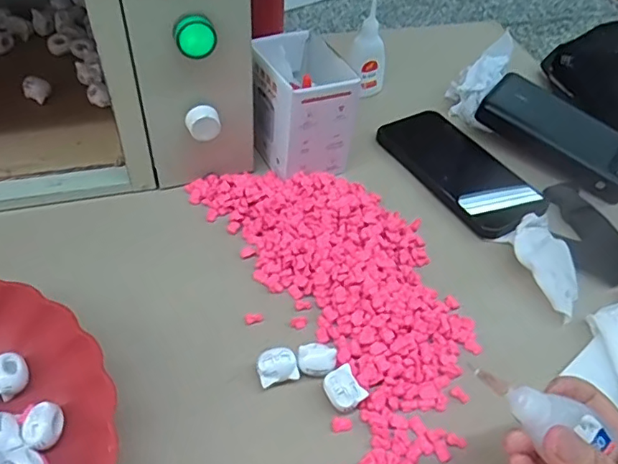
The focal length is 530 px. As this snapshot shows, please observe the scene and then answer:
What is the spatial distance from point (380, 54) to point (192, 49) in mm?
257

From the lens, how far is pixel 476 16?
75.5cm

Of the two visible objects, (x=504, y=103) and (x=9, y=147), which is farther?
(x=504, y=103)

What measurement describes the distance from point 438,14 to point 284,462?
647 mm

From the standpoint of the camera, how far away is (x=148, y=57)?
1.255ft

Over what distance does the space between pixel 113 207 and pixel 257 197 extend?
0.401 feet

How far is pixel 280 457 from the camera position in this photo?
0.318 meters

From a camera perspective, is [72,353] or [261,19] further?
[261,19]

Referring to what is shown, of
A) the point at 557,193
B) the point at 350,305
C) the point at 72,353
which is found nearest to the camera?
the point at 72,353

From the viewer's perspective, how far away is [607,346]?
37.6 cm

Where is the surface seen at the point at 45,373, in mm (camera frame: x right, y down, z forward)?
(-165, 89, 334)

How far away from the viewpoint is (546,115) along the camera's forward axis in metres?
0.513

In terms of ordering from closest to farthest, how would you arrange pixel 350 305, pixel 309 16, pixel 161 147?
pixel 350 305
pixel 161 147
pixel 309 16

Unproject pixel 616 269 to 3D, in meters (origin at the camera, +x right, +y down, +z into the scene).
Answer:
(0.252, 0.031, 0.437)

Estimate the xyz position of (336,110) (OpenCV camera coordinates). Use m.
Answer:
(0.023, -0.100, 0.440)

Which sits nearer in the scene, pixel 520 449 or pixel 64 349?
pixel 520 449

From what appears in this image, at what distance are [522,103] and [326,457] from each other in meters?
0.386

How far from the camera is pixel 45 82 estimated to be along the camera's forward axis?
519 millimetres

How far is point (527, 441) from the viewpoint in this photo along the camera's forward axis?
0.829 ft

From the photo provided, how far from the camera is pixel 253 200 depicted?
0.450 m

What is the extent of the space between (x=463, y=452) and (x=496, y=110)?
329 millimetres

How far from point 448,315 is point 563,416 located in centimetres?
13.6

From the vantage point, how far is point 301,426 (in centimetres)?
33.1
